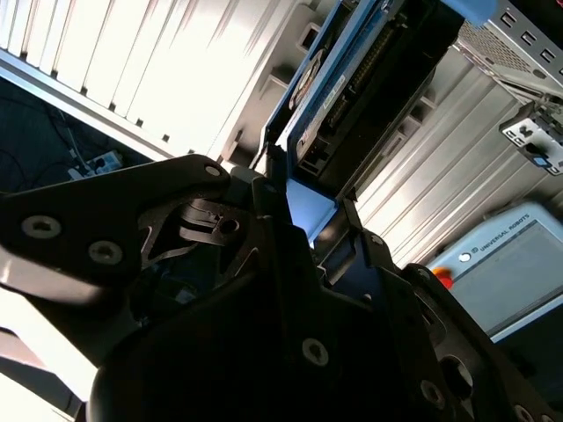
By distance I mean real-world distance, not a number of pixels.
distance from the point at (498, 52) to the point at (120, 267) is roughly 358 mm
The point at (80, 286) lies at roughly 63 mm from the camera.
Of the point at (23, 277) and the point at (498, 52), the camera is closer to the point at (23, 277).
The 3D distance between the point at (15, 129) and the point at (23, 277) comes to 1648 mm.
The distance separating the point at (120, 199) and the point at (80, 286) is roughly 25 mm.
